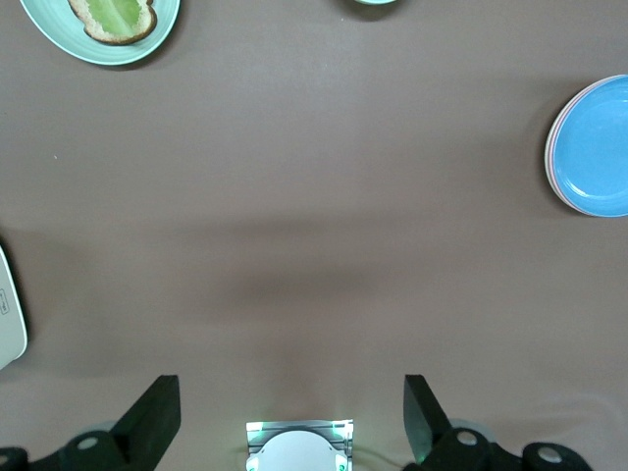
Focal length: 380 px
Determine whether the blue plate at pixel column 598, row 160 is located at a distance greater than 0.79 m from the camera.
No
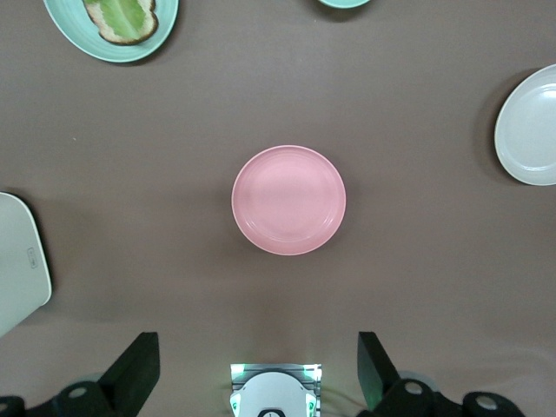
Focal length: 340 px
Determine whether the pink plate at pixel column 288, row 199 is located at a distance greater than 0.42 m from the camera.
Yes
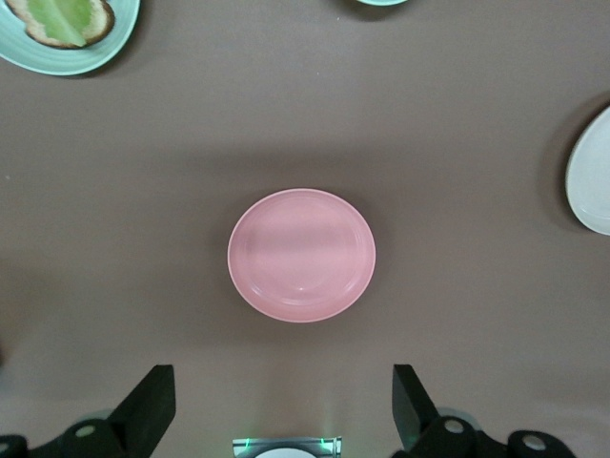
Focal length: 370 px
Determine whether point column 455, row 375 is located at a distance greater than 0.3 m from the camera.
Yes
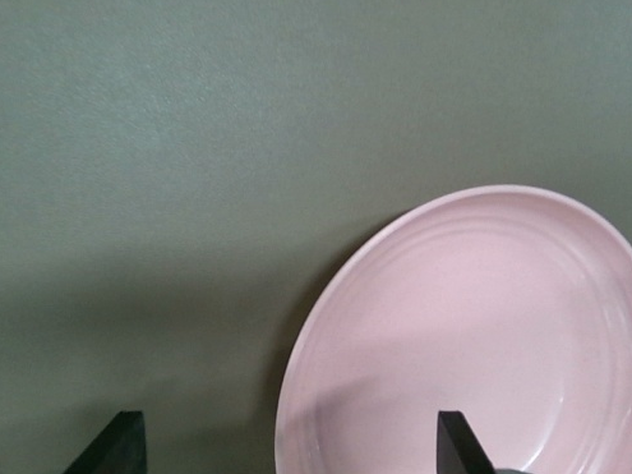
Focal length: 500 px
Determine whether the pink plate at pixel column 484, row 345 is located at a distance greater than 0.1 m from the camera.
Yes
